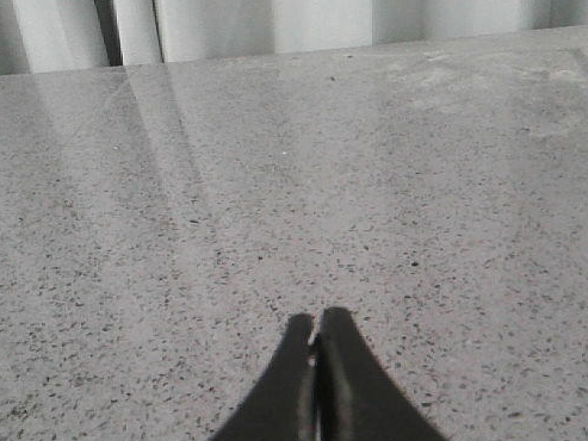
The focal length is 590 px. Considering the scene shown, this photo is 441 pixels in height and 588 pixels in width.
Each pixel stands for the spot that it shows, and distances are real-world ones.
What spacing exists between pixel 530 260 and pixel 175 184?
214mm

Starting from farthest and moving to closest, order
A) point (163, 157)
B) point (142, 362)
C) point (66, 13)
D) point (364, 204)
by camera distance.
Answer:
point (66, 13) → point (163, 157) → point (364, 204) → point (142, 362)

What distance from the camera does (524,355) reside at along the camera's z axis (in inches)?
8.47

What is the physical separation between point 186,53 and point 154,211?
34.8cm

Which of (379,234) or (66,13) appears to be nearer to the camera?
(379,234)

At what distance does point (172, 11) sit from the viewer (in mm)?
614

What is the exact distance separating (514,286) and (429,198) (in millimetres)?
86

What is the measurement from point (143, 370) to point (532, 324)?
151 mm

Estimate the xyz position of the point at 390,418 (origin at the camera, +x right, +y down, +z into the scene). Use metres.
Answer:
(0.012, 0.025, 0.076)

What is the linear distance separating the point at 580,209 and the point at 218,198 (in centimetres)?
19.8

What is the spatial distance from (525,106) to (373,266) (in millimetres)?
231

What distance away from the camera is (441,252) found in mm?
277

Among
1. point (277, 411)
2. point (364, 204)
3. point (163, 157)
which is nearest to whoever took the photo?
point (277, 411)

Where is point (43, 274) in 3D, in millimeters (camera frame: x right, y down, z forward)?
(-122, 26, 296)

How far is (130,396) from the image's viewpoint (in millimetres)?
220

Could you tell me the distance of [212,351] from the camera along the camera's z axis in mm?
236

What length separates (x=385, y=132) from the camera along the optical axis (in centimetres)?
41.2

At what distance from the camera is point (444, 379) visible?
0.688 ft

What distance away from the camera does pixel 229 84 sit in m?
0.553

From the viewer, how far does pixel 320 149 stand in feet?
1.306

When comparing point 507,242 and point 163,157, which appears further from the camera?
point 163,157

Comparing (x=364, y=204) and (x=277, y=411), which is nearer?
(x=277, y=411)

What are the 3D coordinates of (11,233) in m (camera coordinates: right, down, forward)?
(-0.158, 0.007, 0.338)
